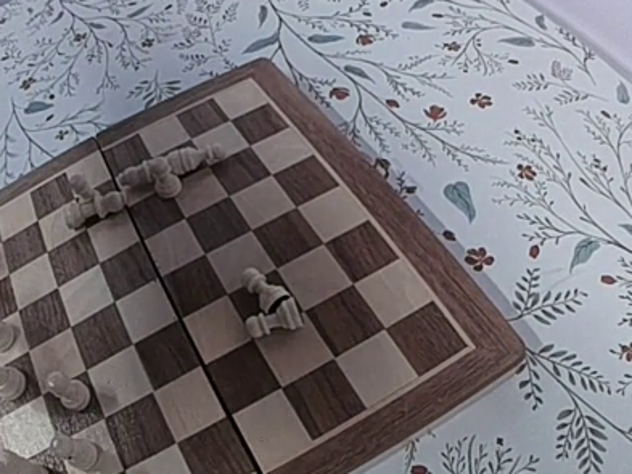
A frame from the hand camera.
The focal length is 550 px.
Compared with the spot at pixel (369, 102), is the spot at pixel (520, 383) closer to the camera?
yep

Compared with the spot at pixel (398, 426), is the spot at pixel (287, 161) closer to the camera?
nope

Compared with the spot at pixel (229, 74), is the spot at pixel (45, 455) closer to the camera?
yep

Compared with the spot at pixel (79, 277), is the board at (373, 433) closer to the camera?
yep

